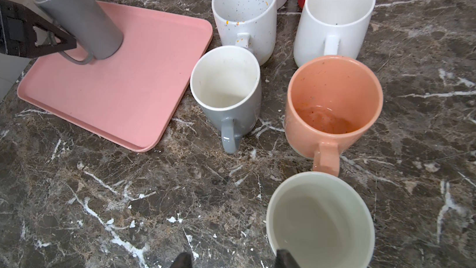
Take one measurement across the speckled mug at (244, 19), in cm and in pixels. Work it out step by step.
Real size ~ 8.5 cm
Edge pixels: (214, 19), (276, 20)
Size in pixels = sqrt((276 - 214)**2 + (20 - 19)**2) = 62 px
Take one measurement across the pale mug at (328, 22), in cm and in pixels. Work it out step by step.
Real size ~ 8.1 cm
Edge pixels: (301, 14), (365, 33)
Size in pixels = sqrt((365 - 301)**2 + (33 - 14)**2) = 67 px
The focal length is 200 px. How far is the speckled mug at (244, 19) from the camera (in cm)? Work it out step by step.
Depth = focal length * real size / size in pixels = 200 * 8.5 / 62 = 27.4 cm
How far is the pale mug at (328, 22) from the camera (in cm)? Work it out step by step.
Depth = focal length * real size / size in pixels = 200 * 8.1 / 67 = 24.2 cm
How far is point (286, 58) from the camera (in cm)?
33.5
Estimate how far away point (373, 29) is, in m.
0.321
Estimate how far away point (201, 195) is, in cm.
28.6
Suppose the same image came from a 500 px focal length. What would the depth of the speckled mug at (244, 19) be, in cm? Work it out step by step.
Depth = focal length * real size / size in pixels = 500 * 8.5 / 62 = 68.5 cm
